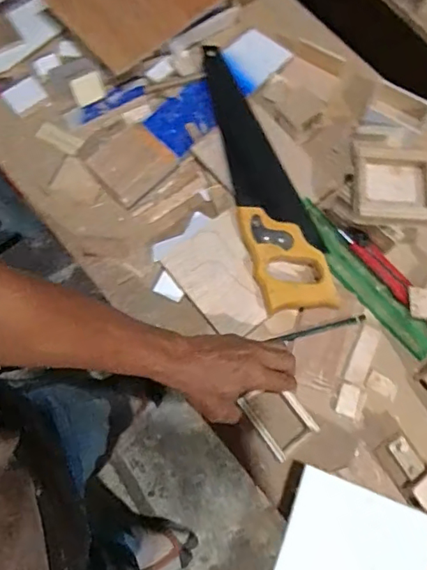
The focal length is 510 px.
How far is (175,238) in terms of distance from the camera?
684 millimetres

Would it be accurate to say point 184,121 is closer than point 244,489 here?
Yes

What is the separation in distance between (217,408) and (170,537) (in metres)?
0.885

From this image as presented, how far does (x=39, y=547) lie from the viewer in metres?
0.420

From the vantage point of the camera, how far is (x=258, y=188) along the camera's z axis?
2.719 feet

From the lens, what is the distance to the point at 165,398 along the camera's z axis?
136.6 centimetres

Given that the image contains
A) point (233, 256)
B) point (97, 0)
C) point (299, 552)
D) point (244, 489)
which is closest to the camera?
point (299, 552)

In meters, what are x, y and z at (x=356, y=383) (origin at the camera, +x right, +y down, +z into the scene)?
(0.177, 0.119, 0.629)

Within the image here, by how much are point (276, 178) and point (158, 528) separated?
3.070ft

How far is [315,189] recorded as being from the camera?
69.7cm

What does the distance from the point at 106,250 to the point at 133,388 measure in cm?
70.5

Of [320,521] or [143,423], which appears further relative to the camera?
[143,423]

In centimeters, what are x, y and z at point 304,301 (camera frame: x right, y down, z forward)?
(11.0, 1.9, 61.6)

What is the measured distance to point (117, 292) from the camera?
67.5cm

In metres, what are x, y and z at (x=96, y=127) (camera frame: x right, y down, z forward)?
(-0.163, -0.222, 0.725)

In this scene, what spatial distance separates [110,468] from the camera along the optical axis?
1351mm

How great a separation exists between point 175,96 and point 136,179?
15.1 cm

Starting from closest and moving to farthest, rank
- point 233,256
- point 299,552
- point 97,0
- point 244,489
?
point 299,552 < point 233,256 < point 97,0 < point 244,489

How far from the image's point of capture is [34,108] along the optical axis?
73.6 cm

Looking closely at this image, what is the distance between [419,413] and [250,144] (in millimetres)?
455

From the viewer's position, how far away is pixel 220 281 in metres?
0.636

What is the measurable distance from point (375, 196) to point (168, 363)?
0.316 m

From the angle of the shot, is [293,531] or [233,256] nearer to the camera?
[293,531]
